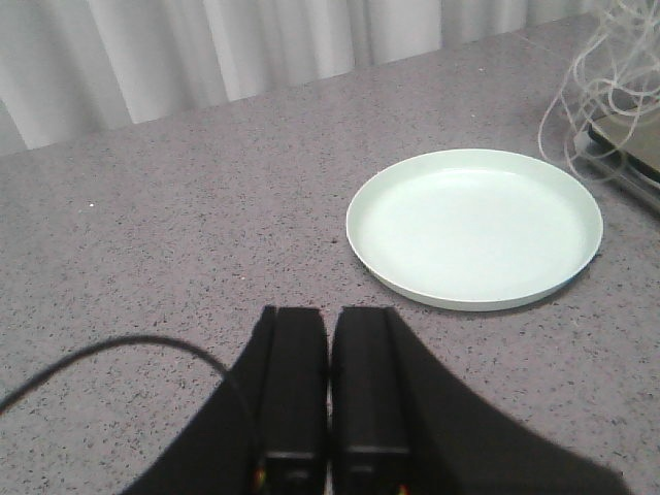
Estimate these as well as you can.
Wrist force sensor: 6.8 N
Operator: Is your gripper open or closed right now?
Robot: It looks closed, or very nearly so.
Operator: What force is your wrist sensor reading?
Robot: My wrist force sensor reads 6.8 N.
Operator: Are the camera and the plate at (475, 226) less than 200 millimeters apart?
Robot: nope
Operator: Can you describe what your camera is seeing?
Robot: An empty, pale round plate sits on a speckled grey-brown surface, with a dark gripper at the bottom, a tangle of thin pale strands at the upper right and a white pleated backdrop behind.
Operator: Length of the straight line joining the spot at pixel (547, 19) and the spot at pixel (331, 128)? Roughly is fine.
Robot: 420 millimeters
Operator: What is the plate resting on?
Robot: A speckled grey-brown surface.
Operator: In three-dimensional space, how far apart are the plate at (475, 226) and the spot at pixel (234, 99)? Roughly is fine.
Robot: 413 millimeters
